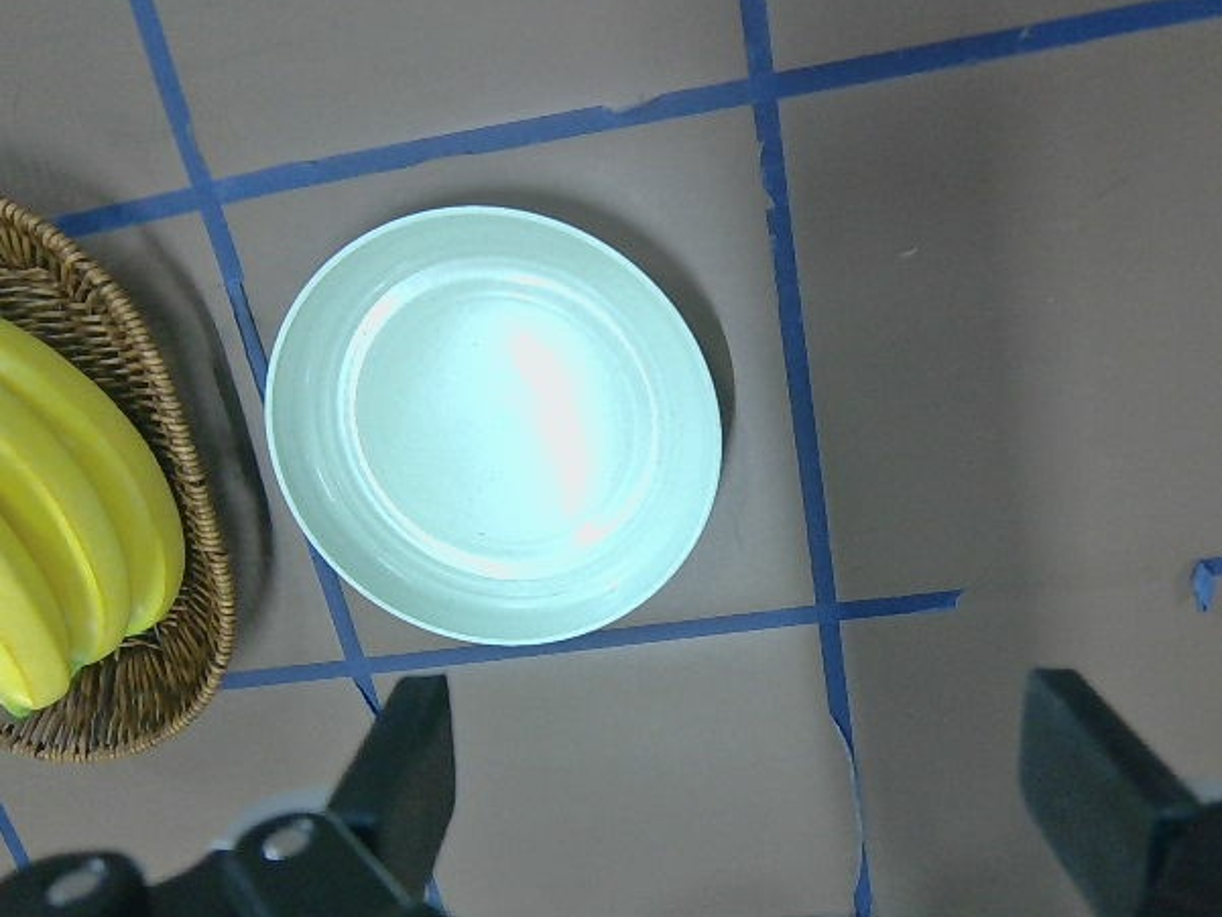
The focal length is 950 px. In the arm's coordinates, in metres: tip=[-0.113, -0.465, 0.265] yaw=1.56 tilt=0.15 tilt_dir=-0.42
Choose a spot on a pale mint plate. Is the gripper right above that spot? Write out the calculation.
Pale mint plate: pixel (495, 434)
Going straight down, the gripper lands at: (742, 344)
Gap right in the picture ≈ -0.110 m
Gap up in the picture ≈ -0.039 m
Picture right, in the arm's axes = (cos(yaw), sin(yaw)) = (cos(1.56), sin(1.56)) = (0.011, 1.000)
Picture up, in the arm's axes = (-sin(yaw), cos(yaw)) = (-1.000, 0.011)
Move = gap right * picture right + gap up * picture up = -0.110 * (0.011, 1.000) + (-0.039) * (-1.000, 0.011) = (0.038, -0.110) m
Goal = tip + move = (-0.113, -0.465) + (0.038, -0.110) = (-0.075, -0.575) m
Distance to move = sqrt(0.038^2 + (-0.110)^2) = 0.116 m
Lined up (within 0.02 m)? 0.116 >= 0.02, so no
